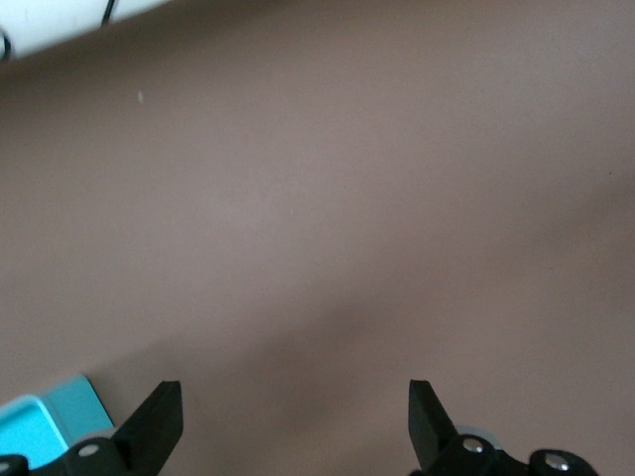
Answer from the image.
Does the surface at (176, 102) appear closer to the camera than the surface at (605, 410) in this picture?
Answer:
yes
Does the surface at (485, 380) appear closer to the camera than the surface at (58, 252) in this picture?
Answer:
no
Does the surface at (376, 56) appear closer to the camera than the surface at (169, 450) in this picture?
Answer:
no
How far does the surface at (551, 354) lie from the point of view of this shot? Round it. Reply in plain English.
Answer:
Approximately 21 in.
